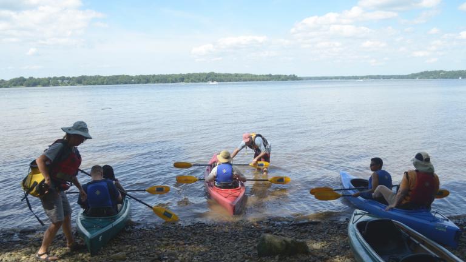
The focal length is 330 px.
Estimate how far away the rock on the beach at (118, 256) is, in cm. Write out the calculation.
Endpoints: (110, 257), (126, 255)
True size ≈ 29.4 cm
Size in pixels = √((126 - 110)² + (257 - 255)²) = 16 px
Distance from the camera = focal length · true size / size in pixels = 330 · 29.4 / 16 = 606.4 cm
